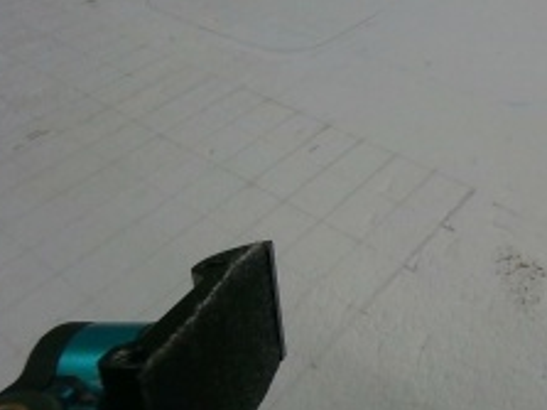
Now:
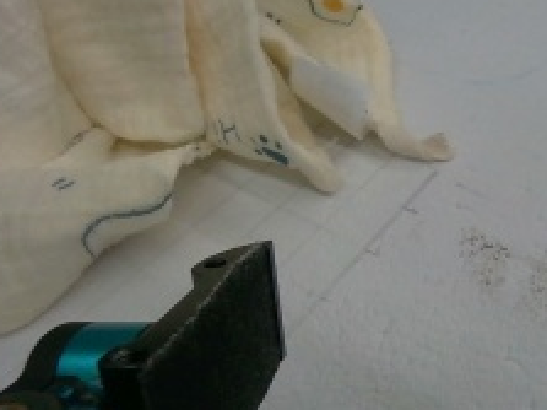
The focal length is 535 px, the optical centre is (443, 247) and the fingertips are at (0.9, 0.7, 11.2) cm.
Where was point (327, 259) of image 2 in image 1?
[366, 273]
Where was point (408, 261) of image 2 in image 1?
[445, 278]
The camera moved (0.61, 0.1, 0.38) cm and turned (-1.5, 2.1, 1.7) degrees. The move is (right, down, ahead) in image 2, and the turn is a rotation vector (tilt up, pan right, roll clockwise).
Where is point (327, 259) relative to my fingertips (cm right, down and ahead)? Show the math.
Same point in image 1: (366, 273)
Lens distortion: small
With the camera's turn undone = (366, 273) rotated by (1.5, -2.1, -1.7) degrees = (347, 262)
Disparity in x = 347 − 327 = 20 px
Pixels from centre = 347 − 443 = -96 px
Depth = (focal length × move right − pixels from centre × move ahead) ÷ disparity = (535 × 0.61 − (-96) × 0.38) ÷ 20 = (326.35 − (-36.48)) ÷ 20 = 362.83 ÷ 20 = 18.1 cm
Right of the camera = (x − centre x) × depth ÷ focal length = (327 − 443) × 18.1 ÷ 535 = -3.9 cm
Down from the camera = (y − centre y) × depth ÷ focal length = (259 − 247) × 18.1 ÷ 535 = 0.4 cm
From the fingertips = (right, down, depth) − fingertips = (-3.9, 0.4, 18.1) − (0.9, 0.7, 11.2) = (-4.8, -0.3, 6.9) cm
Between the fingers? no
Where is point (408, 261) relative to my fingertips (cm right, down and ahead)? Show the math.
Same point in image 1: (445, 278)
Lens distortion: small
With the camera's turn undone = (445, 278) rotated by (1.5, -2.1, -1.7) degrees = (426, 264)
Disparity in x = 426 − 408 = 18 px
Pixels from centre = 426 − 443 = -17 px
Depth = (focal length × move right − pixels from centre × move ahead) ÷ disparity = (535 × 0.61 − (-17) × 0.38) ÷ 18 = (326.35 − (-6.46)) ÷ 18 = 332.81 ÷ 18 = 18.5 cm
Right of the camera = (x − centre x) × depth ÷ focal length = (408 − 443) × 18.5 ÷ 535 = -1.2 cm
Down from the camera = (y − centre y) × depth ÷ focal length = (261 − 247) × 18.5 ÷ 535 = 0.5 cm
From the fingertips = (right, down, depth) − fingertips = (-1.2, 0.5, 18.5) − (0.9, 0.7, 11.2) = (-2.1, -0.2, 7.3) cm
Between the fingers? no
